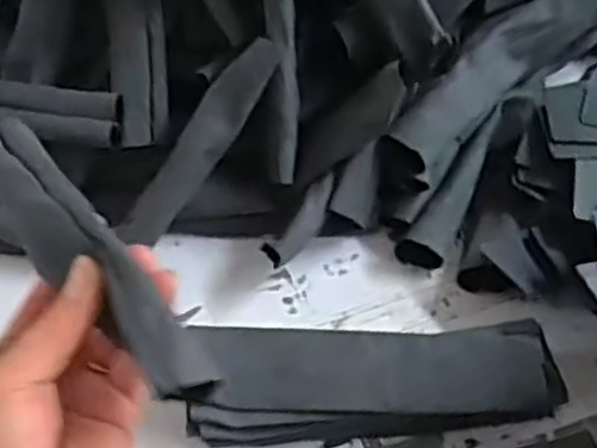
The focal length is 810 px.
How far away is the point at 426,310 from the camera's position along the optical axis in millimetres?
484

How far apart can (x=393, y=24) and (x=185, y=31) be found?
131 millimetres

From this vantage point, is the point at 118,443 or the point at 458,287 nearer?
the point at 118,443

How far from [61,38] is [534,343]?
353 millimetres

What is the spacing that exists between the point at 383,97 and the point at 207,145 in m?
0.108

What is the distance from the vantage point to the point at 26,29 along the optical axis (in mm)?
529

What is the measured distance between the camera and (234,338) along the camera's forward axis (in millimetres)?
435

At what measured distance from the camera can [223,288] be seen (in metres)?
0.498

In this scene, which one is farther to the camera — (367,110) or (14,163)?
(367,110)

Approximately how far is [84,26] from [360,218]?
224 millimetres

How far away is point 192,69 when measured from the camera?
19.97 inches

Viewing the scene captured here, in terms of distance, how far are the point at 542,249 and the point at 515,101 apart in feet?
0.377

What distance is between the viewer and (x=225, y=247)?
51.8cm

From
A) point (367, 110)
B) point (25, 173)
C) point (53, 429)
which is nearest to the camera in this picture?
point (53, 429)

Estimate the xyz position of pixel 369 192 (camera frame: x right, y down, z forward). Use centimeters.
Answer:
(4.4, -1.9, 49.7)

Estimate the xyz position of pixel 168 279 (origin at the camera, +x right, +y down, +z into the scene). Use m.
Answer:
(-0.052, 0.022, 0.321)

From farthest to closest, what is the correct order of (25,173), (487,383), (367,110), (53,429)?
(367,110), (487,383), (25,173), (53,429)

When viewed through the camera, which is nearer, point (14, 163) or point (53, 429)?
point (53, 429)

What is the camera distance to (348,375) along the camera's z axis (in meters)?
0.422

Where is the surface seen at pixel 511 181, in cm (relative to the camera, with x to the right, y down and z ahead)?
(13.2, -2.6, 50.2)

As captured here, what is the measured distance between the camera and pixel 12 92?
19.99 inches

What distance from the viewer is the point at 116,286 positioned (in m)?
0.311

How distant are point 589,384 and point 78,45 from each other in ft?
1.241
